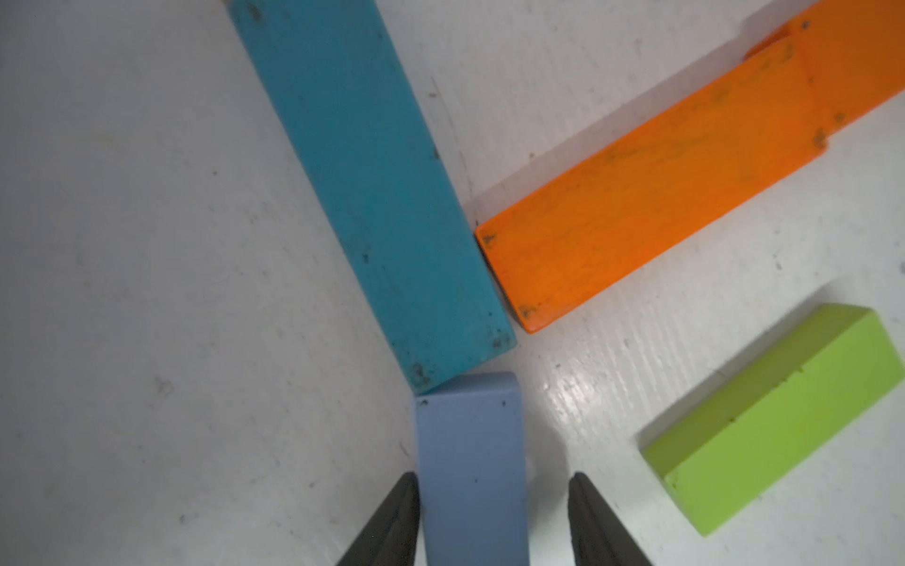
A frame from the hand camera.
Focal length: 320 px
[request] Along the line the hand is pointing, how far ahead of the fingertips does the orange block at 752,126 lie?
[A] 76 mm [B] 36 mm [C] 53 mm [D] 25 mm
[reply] [D] 25 mm
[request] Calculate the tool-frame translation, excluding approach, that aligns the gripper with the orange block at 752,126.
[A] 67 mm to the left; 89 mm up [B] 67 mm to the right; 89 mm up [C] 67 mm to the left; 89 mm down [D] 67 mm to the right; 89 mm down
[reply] [B] 67 mm to the right; 89 mm up
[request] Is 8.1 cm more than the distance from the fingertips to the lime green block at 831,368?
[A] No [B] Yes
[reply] [A] No
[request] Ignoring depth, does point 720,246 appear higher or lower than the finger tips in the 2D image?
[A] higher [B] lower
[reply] [A] higher
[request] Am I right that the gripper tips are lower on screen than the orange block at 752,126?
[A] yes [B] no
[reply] [A] yes
